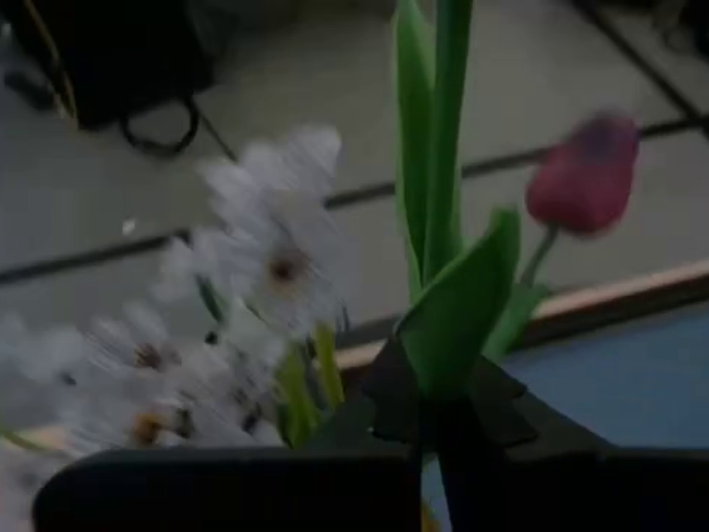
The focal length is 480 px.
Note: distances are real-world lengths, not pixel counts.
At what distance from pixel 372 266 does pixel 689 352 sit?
3.837 feet

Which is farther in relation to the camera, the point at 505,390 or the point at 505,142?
the point at 505,142

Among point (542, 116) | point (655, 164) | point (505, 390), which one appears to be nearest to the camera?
point (505, 390)

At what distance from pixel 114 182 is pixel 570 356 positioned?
1922 mm

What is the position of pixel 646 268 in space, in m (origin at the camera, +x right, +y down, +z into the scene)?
(0.914, 0.007, 1.434)

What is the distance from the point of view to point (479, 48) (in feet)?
7.408

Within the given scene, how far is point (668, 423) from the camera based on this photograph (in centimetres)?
36.6

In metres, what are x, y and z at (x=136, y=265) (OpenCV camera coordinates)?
(-0.729, -0.002, 1.649)

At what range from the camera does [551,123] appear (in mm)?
1882

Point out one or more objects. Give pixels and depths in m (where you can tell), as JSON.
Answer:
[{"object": "thin green stem", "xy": [437, 387], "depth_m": 0.085}, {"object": "red bud", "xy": [582, 175]}]

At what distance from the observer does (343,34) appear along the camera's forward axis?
2.408 meters

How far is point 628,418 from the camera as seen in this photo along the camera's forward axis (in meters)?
0.372

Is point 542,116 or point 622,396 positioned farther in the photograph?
point 542,116

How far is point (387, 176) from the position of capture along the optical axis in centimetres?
178.5

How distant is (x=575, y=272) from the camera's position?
4.781ft

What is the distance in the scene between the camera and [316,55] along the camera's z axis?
7.611ft

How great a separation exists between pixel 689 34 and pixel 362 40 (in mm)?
1553

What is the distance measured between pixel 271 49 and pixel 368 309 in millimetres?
1593
